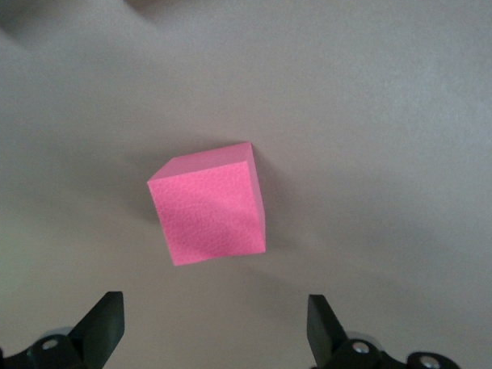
In the end effector frame, what up/down move lines me up with the pink block at [205, 192] in cm? -> Offset is 6.0 centimeters up.
From the fingertips, how far forward (along the gripper axis) is the pink block at [205, 192] in cm? -> About 2.1 centimeters.
How far left or right should I steer the arm to line up with the pink block at [205, 192] in cm? -> About 0.7 centimeters to the left, I think.
